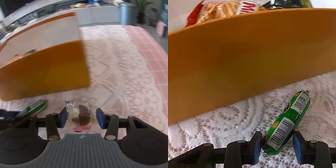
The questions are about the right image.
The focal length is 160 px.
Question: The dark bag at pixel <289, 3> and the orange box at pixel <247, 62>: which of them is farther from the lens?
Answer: dark bag

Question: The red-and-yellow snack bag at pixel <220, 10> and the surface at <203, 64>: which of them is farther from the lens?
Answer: red-and-yellow snack bag at pixel <220, 10>

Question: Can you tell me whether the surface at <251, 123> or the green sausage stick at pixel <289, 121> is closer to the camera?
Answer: green sausage stick at pixel <289, 121>

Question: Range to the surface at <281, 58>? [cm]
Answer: 14.0

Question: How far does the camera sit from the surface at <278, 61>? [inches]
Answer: 5.6

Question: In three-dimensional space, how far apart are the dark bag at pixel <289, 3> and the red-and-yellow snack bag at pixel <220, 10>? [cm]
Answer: 7.7

